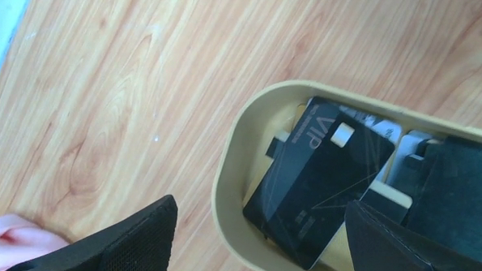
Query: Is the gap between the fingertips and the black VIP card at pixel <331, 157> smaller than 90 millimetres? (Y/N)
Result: Y
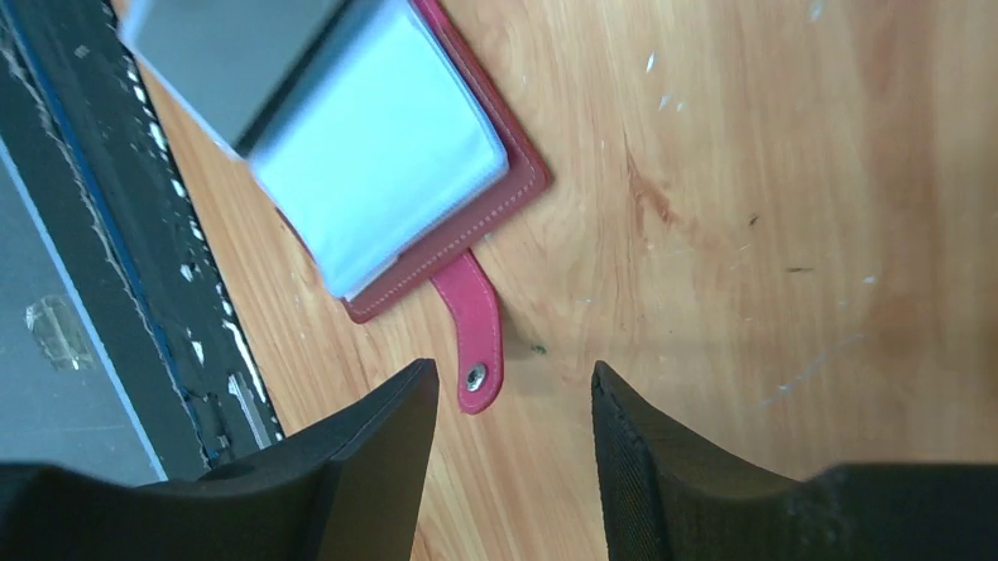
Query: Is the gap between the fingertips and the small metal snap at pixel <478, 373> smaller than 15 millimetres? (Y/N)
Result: N
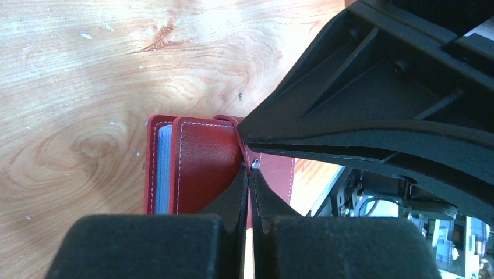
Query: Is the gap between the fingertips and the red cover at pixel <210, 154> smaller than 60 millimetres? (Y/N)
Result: Y
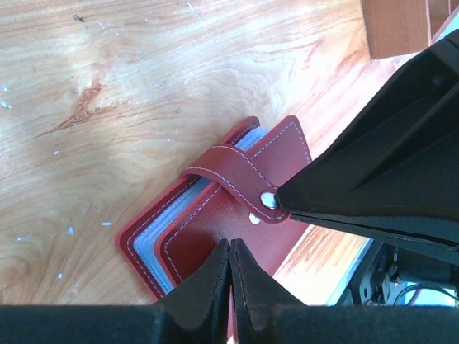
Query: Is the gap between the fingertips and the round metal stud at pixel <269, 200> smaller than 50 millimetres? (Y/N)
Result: Y
